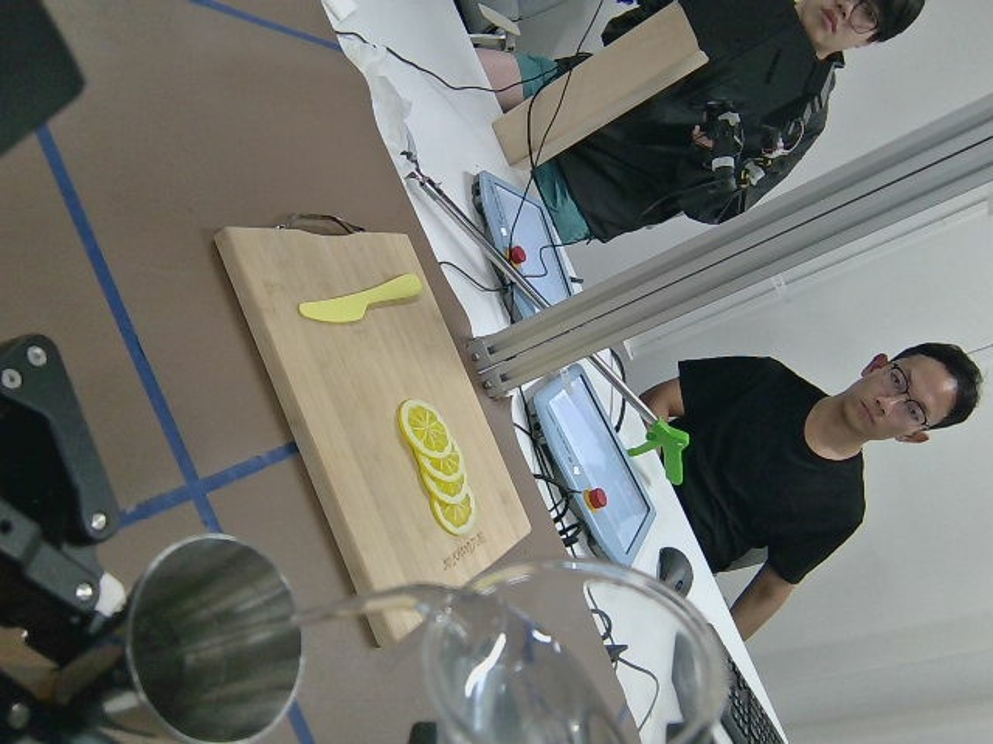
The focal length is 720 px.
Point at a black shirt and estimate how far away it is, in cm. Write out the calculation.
Position in the image: (776, 465)
Opposite edges: (764, 358), (774, 566)
Apparent size = √((774 − 764)² + (566 − 358)²) = 208 px
Real size ≈ 49.2 cm
Depth = focal length × real size / apparent size = 720 × 49.2 / 208 = 170.3 cm
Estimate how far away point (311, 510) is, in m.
0.517
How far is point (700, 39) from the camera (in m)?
1.211
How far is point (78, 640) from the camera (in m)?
0.200
